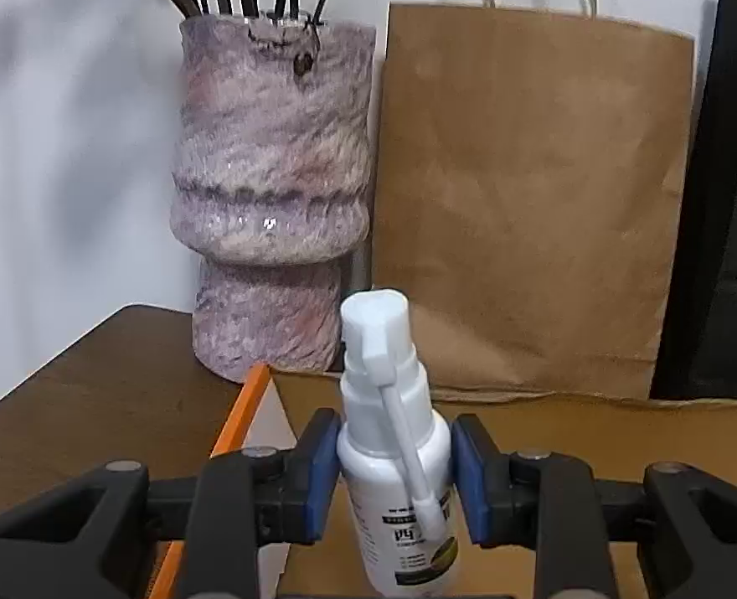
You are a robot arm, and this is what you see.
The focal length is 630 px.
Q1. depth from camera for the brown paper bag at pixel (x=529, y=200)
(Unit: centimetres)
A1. 37.8

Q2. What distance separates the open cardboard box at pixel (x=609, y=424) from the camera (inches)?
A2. 12.3

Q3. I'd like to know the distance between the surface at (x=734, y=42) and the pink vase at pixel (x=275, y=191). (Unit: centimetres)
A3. 29.6

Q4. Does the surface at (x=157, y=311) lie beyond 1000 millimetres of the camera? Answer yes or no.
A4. no

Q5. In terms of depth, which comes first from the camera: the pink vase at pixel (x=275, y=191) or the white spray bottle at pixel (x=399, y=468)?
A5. white spray bottle

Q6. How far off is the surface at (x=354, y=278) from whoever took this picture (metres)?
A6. 0.460

